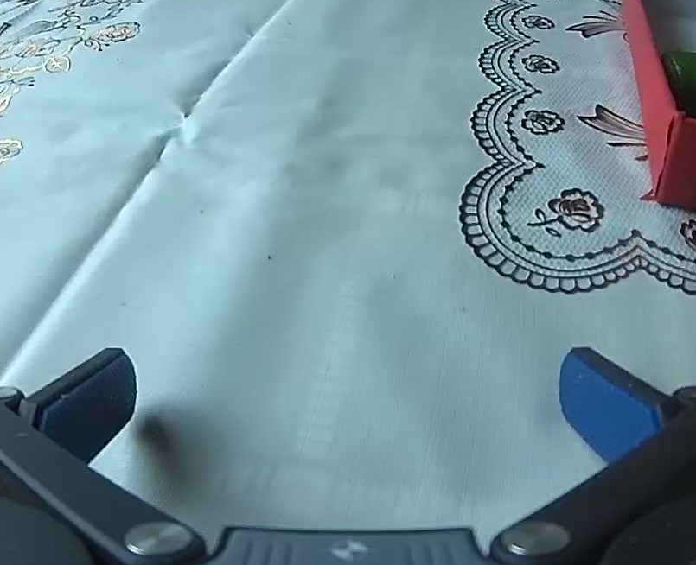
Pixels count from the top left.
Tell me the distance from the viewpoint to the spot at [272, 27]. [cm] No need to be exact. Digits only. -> 32
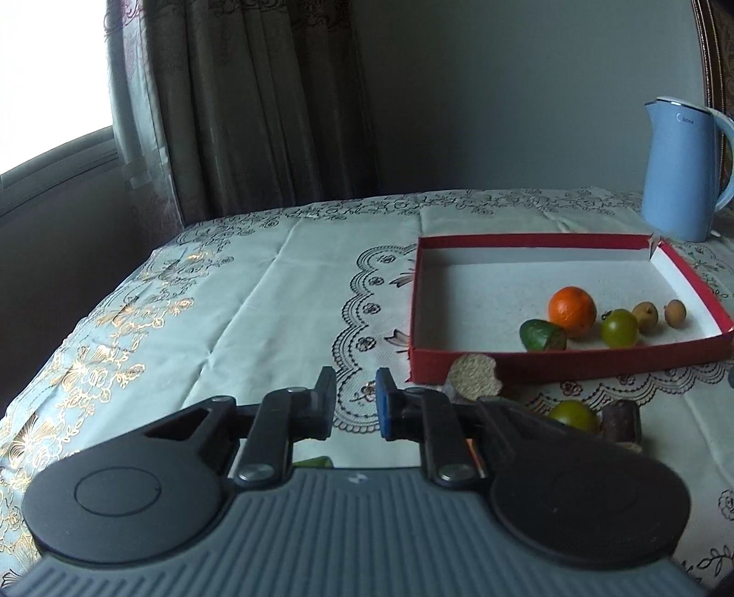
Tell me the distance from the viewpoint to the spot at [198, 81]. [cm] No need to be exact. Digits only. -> 60
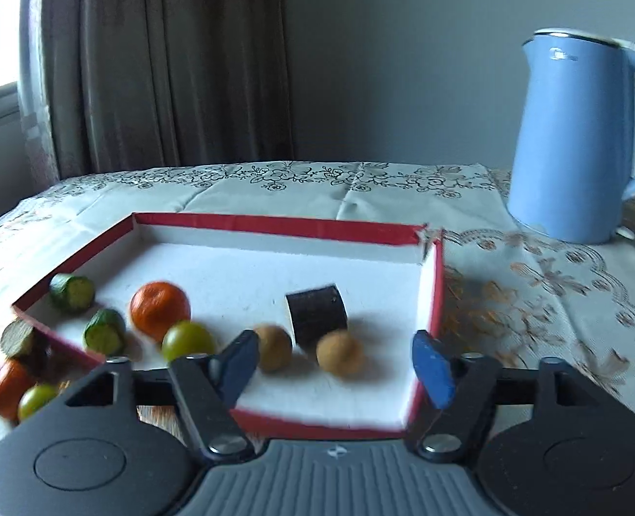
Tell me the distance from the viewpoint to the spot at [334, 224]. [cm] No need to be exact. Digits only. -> 31
